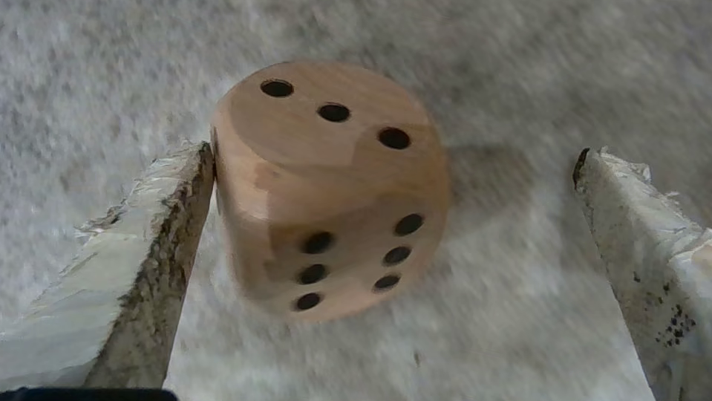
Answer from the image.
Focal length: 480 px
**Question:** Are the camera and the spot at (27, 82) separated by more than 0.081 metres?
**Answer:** Yes

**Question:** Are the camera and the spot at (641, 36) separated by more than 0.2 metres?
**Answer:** No

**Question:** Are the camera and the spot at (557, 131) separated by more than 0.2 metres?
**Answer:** No

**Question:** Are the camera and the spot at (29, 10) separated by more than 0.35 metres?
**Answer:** No

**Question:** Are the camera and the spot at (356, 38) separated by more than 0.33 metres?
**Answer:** No

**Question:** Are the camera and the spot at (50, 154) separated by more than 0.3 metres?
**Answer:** No

